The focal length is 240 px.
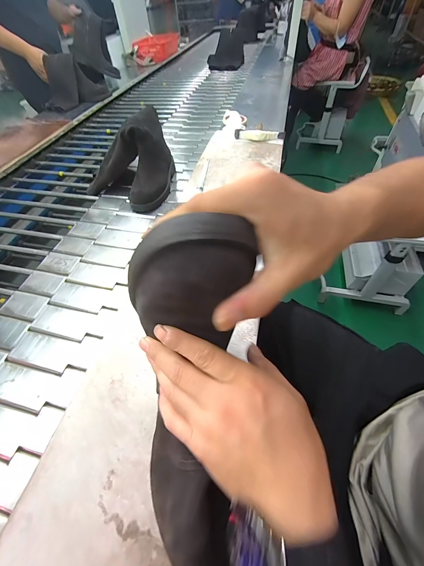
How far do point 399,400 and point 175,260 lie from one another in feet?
1.552

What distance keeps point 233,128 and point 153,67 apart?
1.377 metres

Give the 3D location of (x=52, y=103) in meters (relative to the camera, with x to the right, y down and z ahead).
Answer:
(-0.808, -0.908, 1.225)

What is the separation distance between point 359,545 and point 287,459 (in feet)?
1.012

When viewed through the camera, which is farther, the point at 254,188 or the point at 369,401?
the point at 369,401

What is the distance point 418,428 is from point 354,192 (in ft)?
1.025

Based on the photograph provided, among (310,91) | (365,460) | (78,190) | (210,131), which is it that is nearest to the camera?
(365,460)

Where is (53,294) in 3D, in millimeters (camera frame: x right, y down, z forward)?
(-357, 26, 543)

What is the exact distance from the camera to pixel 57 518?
271mm

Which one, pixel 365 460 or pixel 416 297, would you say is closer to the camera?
pixel 365 460

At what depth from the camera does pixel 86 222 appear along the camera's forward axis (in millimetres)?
698

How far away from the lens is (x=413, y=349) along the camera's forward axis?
473mm

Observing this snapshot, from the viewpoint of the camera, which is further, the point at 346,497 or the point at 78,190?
the point at 78,190

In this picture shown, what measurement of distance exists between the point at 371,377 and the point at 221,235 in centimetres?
47.4

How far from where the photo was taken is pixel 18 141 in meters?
1.009

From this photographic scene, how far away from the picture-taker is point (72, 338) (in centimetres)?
47.3

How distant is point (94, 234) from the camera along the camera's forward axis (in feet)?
2.178

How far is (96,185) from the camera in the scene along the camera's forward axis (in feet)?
2.560

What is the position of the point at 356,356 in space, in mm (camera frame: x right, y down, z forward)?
(293, 149, 490)

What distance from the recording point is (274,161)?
2.431ft

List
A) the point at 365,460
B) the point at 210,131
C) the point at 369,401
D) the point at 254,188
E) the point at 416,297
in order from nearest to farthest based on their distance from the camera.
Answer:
the point at 254,188 → the point at 365,460 → the point at 369,401 → the point at 210,131 → the point at 416,297

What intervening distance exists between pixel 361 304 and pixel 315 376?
0.891m

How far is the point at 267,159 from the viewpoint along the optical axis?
749mm
